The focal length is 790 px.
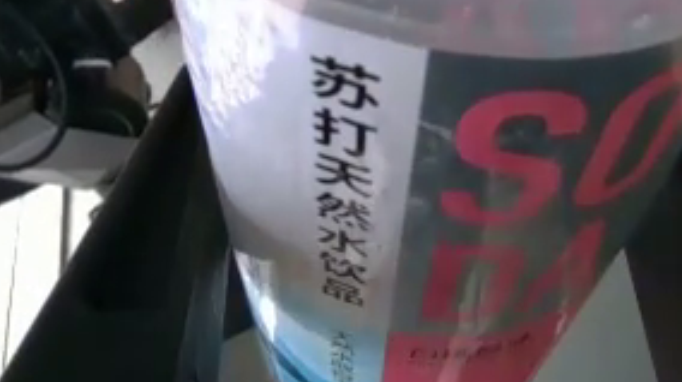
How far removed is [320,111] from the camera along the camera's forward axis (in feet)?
0.215

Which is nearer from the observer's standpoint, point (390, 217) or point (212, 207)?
point (390, 217)

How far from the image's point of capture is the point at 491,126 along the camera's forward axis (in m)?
0.063

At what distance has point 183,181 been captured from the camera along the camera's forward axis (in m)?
0.095

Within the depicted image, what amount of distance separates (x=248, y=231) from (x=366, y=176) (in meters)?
0.026

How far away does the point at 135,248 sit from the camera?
0.087 meters

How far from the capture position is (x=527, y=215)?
0.243 ft

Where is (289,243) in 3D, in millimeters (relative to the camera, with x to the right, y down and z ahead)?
(-5, 5, 86)

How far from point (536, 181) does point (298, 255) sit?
29mm

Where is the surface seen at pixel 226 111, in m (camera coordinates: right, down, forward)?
(-0.011, -0.008, 0.075)

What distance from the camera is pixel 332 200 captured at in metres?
0.076

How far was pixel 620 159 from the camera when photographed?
0.070 m

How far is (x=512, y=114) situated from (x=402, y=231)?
19 mm

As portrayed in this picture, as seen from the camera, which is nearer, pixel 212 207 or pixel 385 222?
pixel 385 222

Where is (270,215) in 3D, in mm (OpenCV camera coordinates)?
(-7, 2, 84)

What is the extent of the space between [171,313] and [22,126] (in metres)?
0.471

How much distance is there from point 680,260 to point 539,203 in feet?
0.094

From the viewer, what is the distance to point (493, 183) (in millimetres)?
69

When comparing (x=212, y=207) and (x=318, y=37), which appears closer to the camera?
(x=318, y=37)

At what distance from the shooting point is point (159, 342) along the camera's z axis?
0.078 m
